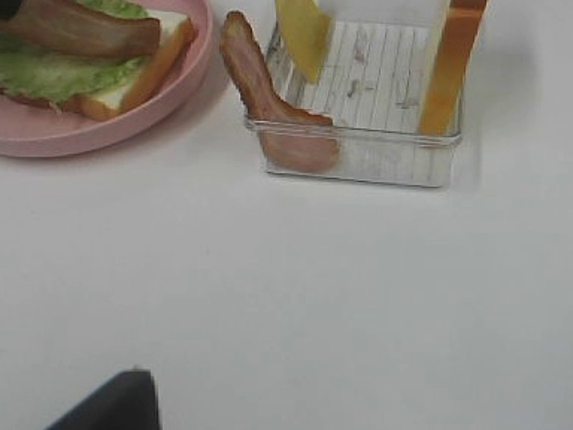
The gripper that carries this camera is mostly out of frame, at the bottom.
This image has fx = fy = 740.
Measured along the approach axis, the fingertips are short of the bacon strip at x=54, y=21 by 39.2 cm.
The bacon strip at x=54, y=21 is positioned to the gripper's left.
